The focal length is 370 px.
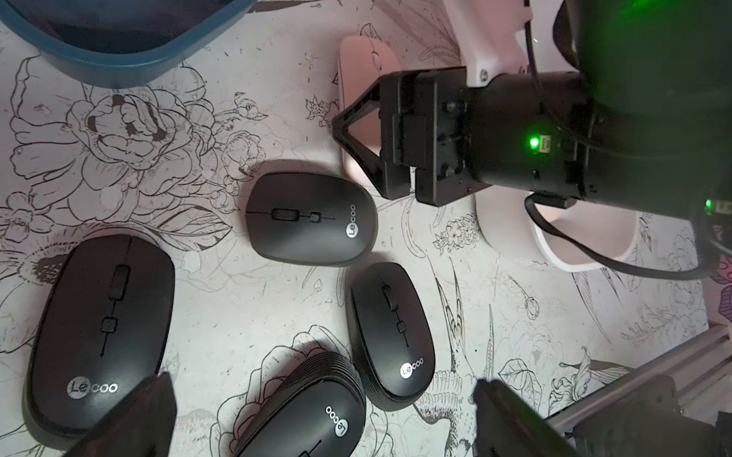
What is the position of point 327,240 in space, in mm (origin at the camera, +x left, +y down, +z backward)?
(26, 6, -241)

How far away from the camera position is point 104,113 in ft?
0.638

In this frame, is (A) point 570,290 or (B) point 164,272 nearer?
(B) point 164,272

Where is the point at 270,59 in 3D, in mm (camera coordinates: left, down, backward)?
(70, -114, -252)

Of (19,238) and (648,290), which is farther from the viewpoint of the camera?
(648,290)

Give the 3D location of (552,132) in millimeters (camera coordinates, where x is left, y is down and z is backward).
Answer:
(-81, -41, -171)

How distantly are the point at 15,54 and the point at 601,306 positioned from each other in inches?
22.20

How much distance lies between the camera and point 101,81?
0.583 feet

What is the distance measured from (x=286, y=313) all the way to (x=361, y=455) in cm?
11.3

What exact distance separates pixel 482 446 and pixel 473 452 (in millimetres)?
273

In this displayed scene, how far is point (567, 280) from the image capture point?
17.05 inches

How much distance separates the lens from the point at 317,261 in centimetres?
24.3

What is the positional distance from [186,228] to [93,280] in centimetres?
5.7

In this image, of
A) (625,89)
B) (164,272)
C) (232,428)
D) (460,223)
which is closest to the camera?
(625,89)

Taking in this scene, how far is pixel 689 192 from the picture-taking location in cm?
14.3

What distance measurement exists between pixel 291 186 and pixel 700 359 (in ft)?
2.097

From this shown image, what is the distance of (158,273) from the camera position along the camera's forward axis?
7.61 inches

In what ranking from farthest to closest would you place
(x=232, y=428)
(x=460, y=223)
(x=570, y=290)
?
(x=570, y=290) > (x=460, y=223) > (x=232, y=428)

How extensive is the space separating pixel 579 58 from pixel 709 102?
36mm

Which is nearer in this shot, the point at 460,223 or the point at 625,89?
the point at 625,89

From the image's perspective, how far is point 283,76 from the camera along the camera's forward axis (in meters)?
0.257

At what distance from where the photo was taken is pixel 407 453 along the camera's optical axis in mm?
306

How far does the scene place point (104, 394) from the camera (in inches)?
6.69
